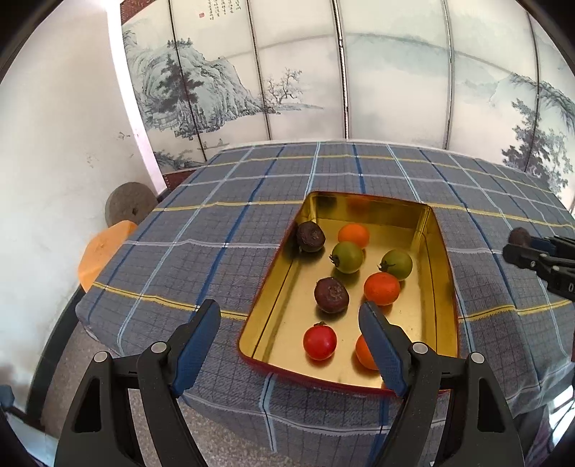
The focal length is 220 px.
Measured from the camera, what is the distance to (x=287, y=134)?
3.628ft

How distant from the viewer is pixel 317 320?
214 mm

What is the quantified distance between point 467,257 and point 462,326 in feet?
0.371

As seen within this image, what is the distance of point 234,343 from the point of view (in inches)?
7.98

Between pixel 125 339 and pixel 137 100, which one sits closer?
pixel 125 339

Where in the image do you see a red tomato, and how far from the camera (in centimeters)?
[320, 341], 16.9 centimeters

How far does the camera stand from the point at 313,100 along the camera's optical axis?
88.4cm

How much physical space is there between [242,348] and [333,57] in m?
1.040

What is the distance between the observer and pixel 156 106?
1.111m

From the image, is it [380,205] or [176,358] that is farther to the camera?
[380,205]

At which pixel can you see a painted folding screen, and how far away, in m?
(359, 90), 0.740 m

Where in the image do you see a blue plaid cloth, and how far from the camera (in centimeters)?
(216,230), 34.6 centimeters

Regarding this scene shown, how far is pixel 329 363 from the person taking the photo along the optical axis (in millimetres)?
178

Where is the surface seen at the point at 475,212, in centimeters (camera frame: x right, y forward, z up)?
(35.1, 30.0, 5.7)

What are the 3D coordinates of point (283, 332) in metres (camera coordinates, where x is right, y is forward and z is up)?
(-0.005, 0.208, -0.089)

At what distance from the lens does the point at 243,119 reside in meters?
1.141

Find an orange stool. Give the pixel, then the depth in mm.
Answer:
(101, 248), 643 mm

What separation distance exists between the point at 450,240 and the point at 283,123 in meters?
1.070

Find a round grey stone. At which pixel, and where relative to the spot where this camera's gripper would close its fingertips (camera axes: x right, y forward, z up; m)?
(129, 207), offset (-1.133, 1.137, 0.295)

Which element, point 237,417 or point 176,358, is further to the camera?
point 237,417

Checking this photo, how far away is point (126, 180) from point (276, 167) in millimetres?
1455

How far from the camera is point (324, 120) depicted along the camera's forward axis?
0.925 meters
